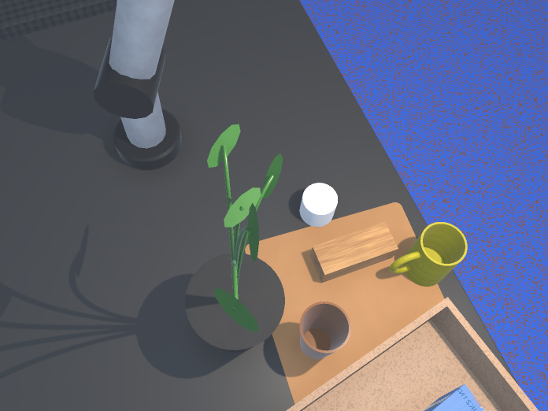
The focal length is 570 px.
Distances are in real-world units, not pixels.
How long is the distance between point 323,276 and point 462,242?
0.199 m

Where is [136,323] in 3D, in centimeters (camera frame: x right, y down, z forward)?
(-19.6, 16.8, 81.4)

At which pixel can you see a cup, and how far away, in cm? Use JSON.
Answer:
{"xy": [323, 329], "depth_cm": 81.5}

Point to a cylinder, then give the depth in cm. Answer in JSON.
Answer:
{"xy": [318, 205], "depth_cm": 85.5}

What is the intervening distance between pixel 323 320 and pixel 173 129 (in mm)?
383

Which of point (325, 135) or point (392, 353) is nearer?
point (392, 353)

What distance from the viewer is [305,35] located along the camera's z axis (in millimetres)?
1054

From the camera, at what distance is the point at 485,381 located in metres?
0.784

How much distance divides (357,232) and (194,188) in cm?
26.6

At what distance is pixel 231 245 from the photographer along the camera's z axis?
580mm

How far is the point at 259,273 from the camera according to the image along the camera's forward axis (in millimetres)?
735

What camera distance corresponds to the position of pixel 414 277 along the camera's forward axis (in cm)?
84.6

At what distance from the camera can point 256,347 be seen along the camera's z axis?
808 mm

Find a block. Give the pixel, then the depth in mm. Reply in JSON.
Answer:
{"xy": [353, 252], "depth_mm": 834}

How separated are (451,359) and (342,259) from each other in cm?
20.8

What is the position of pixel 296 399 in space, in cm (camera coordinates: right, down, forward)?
(3.1, 26.6, 78.0)

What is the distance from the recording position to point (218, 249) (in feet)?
2.844

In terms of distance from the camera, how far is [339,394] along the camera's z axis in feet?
2.569

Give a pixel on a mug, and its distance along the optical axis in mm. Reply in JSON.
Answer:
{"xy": [439, 248], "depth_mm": 863}
